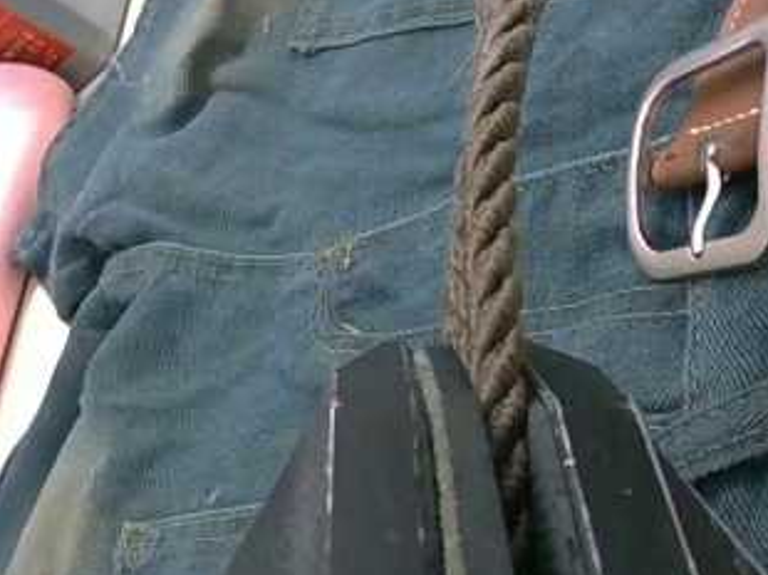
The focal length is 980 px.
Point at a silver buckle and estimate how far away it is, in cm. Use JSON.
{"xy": [749, 246], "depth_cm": 17.7}
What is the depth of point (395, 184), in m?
0.299
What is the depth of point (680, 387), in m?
0.188
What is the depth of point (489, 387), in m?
0.077
